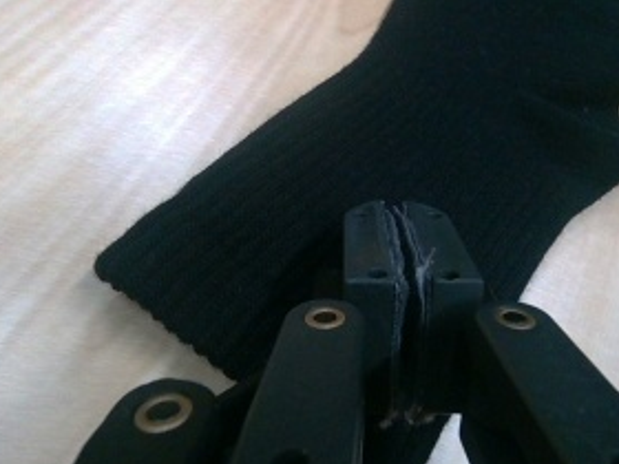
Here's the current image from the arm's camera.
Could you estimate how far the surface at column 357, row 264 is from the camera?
7.9 centimeters
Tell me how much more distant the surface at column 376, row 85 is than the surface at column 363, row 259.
5.4 centimeters
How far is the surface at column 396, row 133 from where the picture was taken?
11.7 centimeters
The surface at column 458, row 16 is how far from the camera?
15.2 centimeters
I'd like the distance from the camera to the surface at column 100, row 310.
9.8 centimeters
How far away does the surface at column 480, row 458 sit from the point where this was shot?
7.0 centimeters
